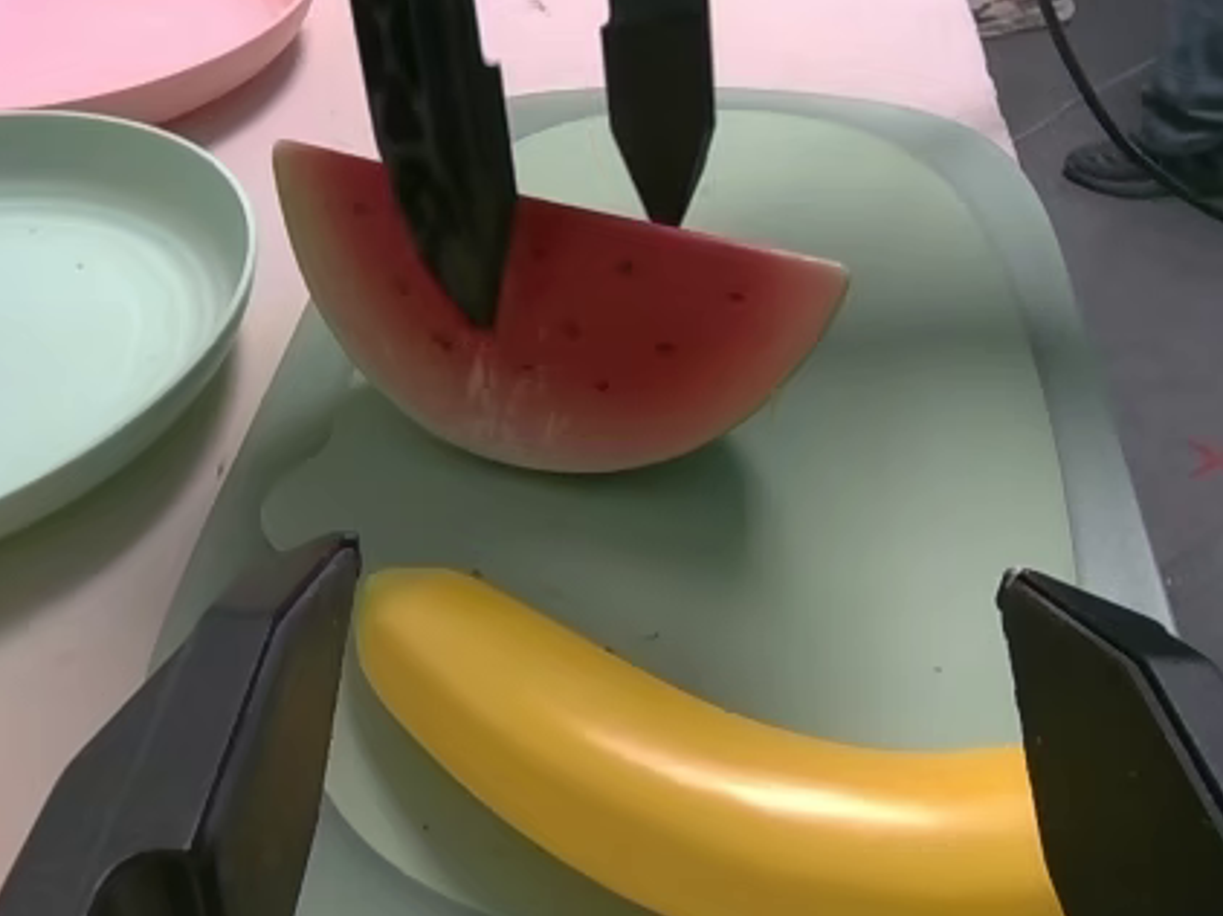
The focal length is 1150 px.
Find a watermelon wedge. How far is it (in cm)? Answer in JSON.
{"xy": [639, 340], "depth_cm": 25.1}
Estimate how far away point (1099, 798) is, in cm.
10.2
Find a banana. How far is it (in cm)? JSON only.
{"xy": [853, 859], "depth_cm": 17.6}
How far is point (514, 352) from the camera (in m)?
0.262
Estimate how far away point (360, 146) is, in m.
0.397
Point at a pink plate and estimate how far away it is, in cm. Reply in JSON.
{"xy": [117, 4], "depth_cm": 47.7}
